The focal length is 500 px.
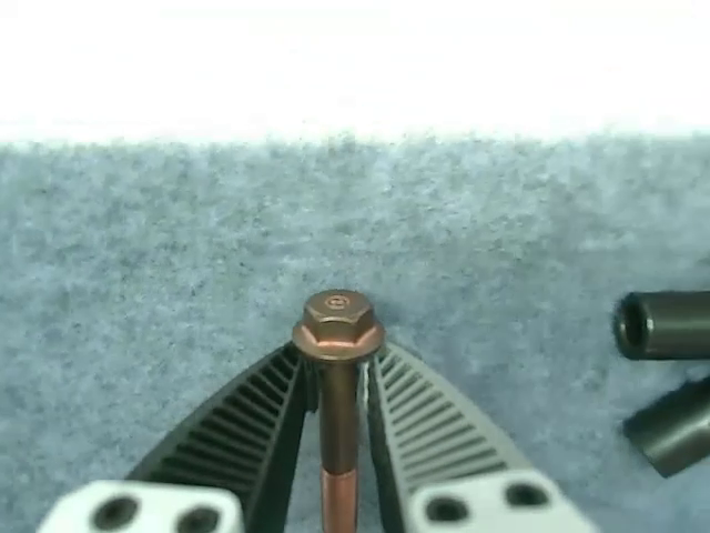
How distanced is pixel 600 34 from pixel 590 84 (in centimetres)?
1.0

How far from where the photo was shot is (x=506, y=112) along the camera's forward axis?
0.386 ft

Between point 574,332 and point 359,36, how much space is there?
95 millimetres

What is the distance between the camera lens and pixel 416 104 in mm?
118

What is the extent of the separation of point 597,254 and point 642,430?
0.172ft

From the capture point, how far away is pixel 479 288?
13.4 cm

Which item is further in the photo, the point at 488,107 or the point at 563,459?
the point at 563,459

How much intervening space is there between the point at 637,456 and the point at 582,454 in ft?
0.054

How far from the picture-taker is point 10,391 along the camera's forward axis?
15.4 centimetres

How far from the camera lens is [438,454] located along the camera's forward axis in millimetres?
85

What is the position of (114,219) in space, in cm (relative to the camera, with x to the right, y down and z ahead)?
(-6.3, -1.2, 13.2)

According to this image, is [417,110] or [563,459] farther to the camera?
[563,459]

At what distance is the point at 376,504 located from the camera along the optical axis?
0.532 feet

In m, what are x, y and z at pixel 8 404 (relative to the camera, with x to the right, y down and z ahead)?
(-0.108, 0.043, 0.156)

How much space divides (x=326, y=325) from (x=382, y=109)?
53mm

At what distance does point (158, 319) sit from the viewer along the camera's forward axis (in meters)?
0.142

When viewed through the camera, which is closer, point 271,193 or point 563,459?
point 271,193

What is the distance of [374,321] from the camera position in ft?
0.391

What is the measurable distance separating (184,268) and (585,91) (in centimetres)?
10.9

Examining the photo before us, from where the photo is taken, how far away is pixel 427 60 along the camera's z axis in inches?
4.50

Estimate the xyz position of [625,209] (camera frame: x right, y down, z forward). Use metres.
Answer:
(0.067, -0.014, 0.125)
